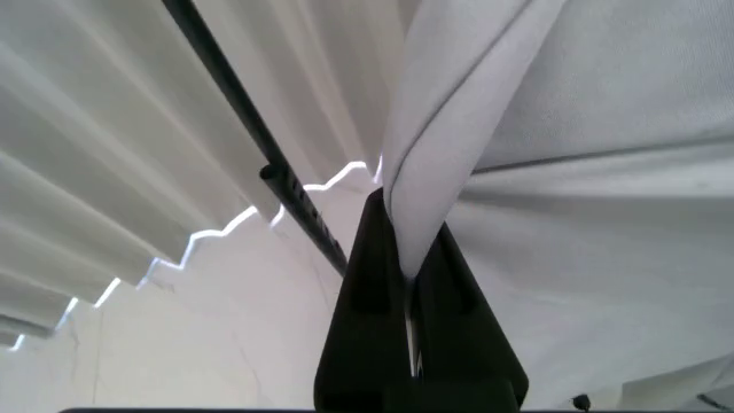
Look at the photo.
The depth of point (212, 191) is 4.2 ft.
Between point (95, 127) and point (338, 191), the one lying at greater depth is point (338, 191).
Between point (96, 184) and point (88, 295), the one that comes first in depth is point (96, 184).
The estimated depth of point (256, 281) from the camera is 4.2 ft.
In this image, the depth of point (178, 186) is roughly 3.9 ft.
